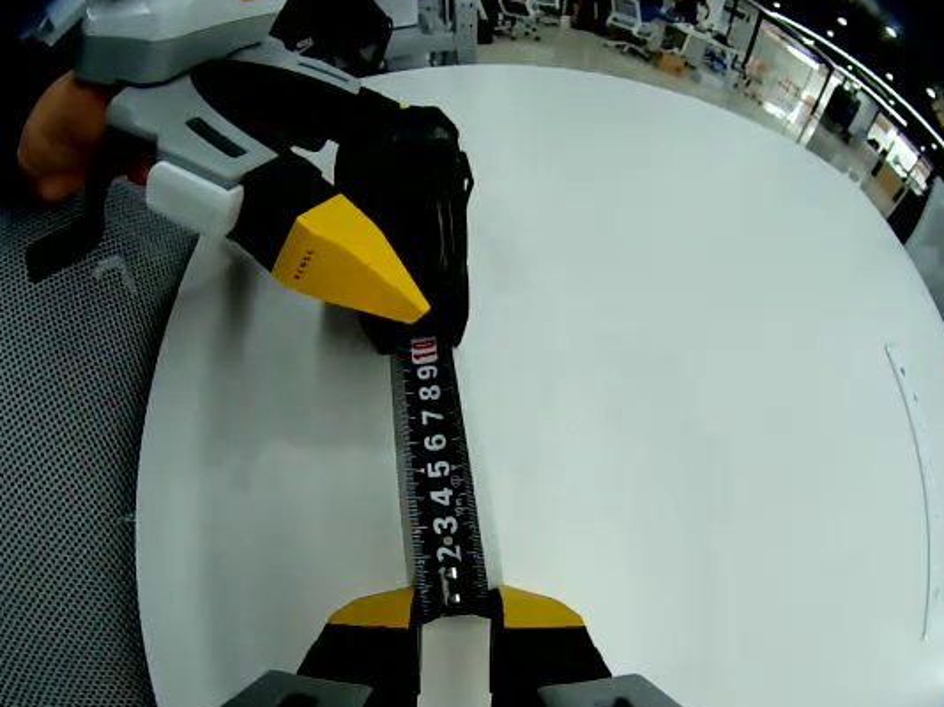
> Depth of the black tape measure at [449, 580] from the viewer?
The depth is 10.8cm.
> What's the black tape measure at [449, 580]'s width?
Looks like 2.3cm.
